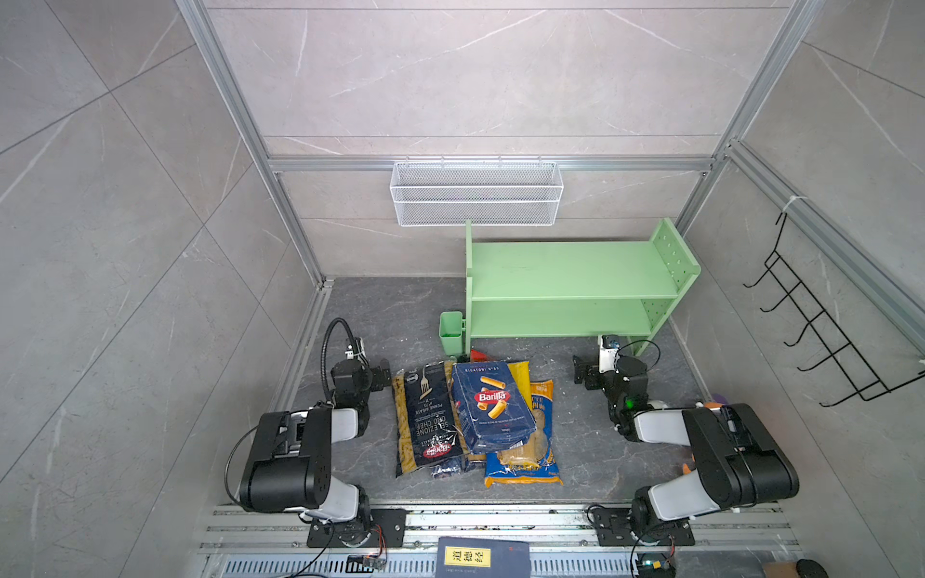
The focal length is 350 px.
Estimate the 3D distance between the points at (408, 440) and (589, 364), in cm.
46.7
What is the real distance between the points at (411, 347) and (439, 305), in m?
0.18
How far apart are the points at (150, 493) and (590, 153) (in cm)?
119.0
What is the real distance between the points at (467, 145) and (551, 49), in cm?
27.4
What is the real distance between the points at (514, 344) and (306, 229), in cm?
75.0
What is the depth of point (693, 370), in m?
1.06
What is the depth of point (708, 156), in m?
0.94
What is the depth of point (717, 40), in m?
0.74
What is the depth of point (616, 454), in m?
0.86
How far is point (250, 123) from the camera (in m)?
0.84
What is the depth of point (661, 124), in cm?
87.3
